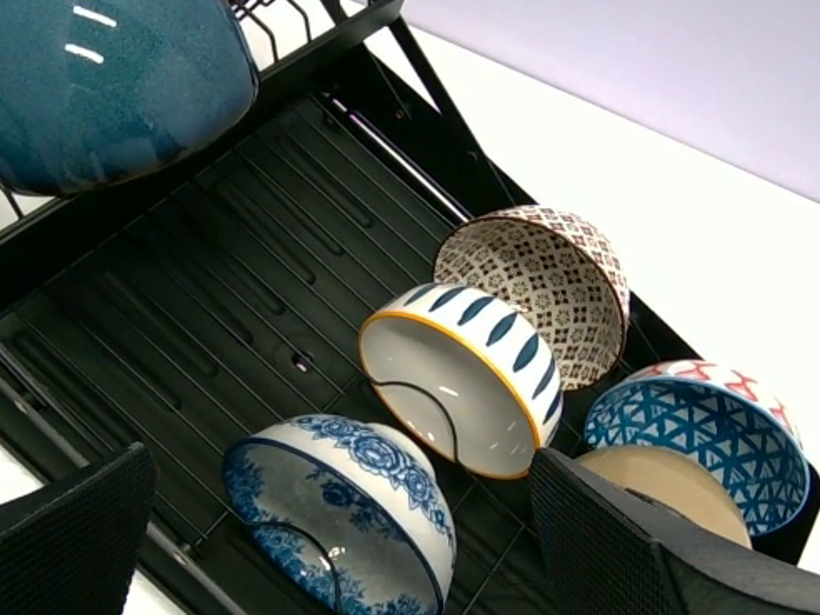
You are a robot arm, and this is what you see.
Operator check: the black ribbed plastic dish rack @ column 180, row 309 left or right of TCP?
left

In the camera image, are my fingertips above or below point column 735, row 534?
above

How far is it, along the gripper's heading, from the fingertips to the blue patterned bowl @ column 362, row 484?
~44mm

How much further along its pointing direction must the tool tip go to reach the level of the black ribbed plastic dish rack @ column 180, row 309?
~192mm

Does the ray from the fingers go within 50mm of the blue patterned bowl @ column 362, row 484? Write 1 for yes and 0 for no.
0

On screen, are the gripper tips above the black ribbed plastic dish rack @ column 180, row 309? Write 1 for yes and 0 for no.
0

